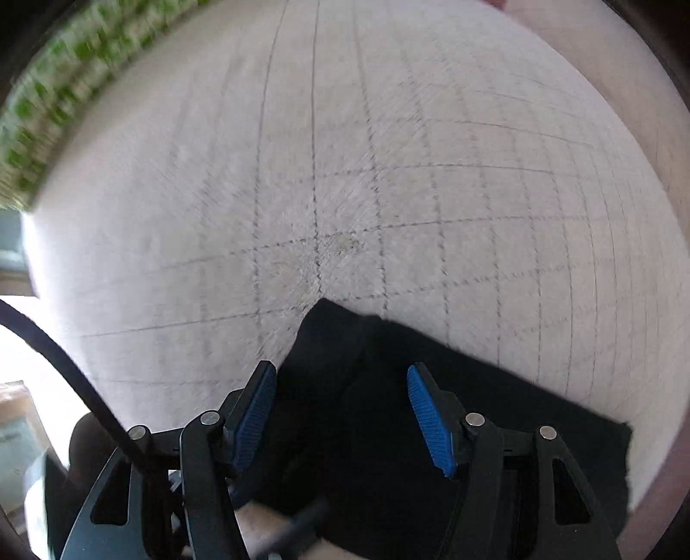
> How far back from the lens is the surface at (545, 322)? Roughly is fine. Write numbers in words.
thirteen centimetres
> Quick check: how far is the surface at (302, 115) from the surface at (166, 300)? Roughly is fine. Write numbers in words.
fourteen centimetres
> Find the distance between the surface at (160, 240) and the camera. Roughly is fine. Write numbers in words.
fourteen centimetres
